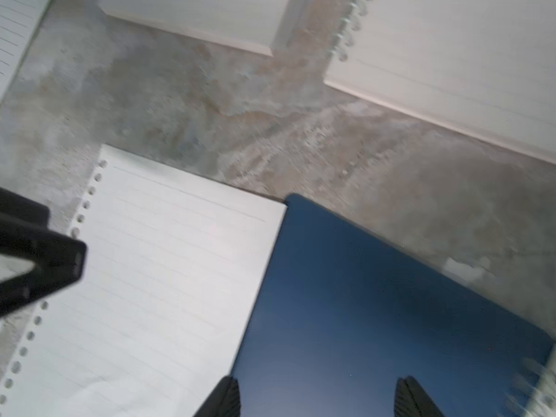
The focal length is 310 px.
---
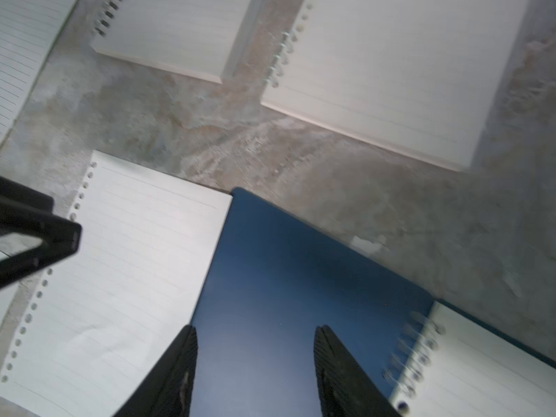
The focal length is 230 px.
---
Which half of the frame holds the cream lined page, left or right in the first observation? left
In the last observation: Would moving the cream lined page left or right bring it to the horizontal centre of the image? right
